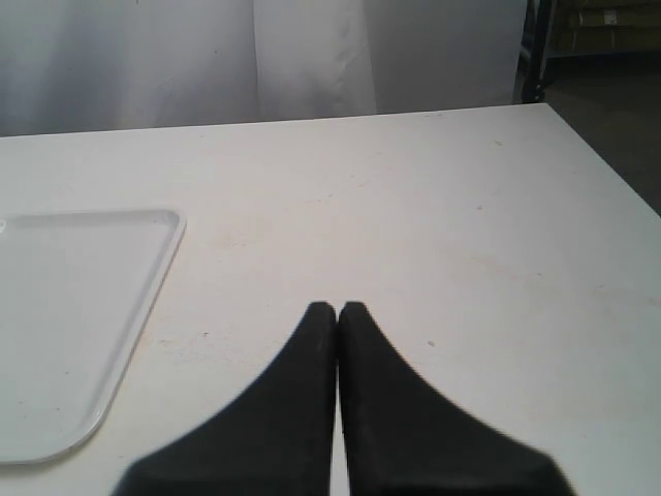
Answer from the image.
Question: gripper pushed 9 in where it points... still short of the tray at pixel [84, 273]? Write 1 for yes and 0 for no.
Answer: 1

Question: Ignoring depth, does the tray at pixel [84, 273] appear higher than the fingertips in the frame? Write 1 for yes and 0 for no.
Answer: 1.

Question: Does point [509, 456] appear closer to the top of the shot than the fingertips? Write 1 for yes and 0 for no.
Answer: 0.

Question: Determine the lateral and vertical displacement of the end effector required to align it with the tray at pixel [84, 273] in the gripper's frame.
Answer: Left by 8.1 in, down by 4.5 in.

